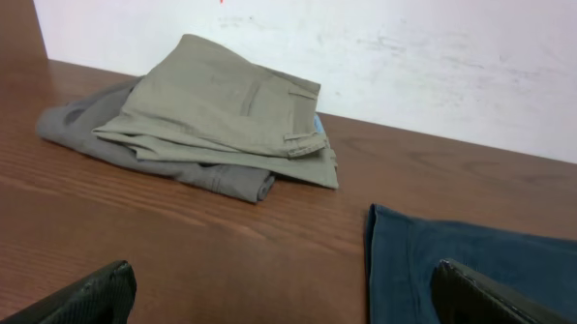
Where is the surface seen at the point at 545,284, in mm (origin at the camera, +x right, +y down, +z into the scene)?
(263, 126, 319)

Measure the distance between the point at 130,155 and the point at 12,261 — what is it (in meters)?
0.14

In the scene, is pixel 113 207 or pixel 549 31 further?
pixel 549 31

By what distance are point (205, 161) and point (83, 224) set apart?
133 millimetres

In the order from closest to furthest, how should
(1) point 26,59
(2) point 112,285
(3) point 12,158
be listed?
(2) point 112,285
(3) point 12,158
(1) point 26,59

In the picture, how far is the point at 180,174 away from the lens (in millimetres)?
352

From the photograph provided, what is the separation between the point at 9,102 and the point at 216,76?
0.31 meters

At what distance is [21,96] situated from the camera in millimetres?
478

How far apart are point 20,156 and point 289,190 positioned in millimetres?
319

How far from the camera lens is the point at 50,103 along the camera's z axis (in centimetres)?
47.2

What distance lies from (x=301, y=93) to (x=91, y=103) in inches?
12.47

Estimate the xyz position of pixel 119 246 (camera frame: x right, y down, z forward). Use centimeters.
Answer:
(-15.3, 7.6, 27.9)

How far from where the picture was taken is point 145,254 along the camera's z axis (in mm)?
276

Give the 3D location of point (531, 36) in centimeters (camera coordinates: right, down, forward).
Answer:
(38.2, -19.8, 49.8)

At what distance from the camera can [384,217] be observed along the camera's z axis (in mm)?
365

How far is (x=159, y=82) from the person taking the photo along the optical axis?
1.354 ft

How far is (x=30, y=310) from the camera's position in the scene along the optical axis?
6.0cm

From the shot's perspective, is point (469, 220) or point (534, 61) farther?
point (534, 61)

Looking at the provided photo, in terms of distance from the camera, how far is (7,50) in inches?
21.12

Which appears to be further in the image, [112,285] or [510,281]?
[510,281]

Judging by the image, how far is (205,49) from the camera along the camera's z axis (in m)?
0.52

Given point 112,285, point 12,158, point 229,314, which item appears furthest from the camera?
point 12,158
